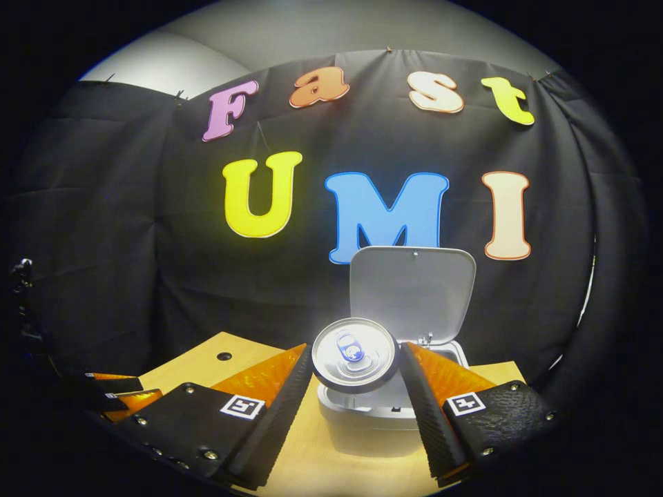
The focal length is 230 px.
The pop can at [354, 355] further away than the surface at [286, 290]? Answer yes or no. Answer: No.
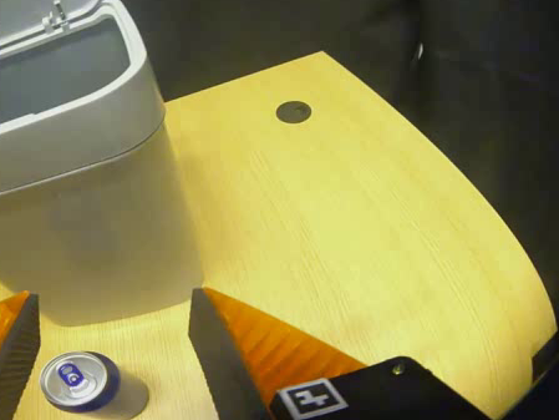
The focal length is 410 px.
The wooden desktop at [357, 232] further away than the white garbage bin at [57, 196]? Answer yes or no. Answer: Yes.
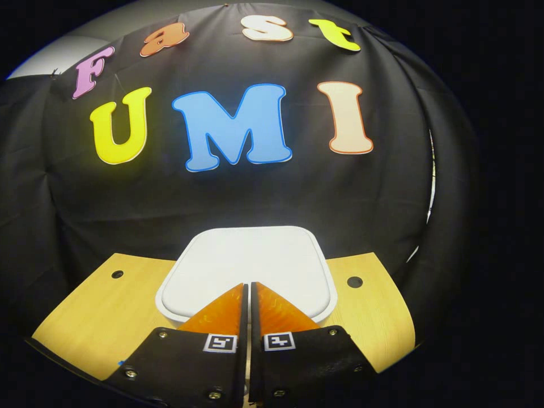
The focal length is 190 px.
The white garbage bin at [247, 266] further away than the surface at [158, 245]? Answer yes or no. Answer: No.
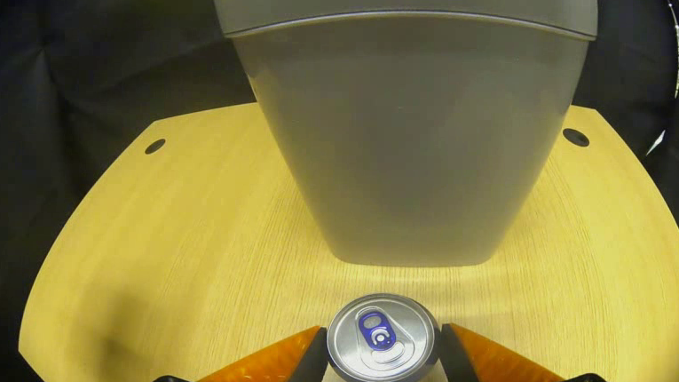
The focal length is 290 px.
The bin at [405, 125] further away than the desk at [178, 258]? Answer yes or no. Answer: No.
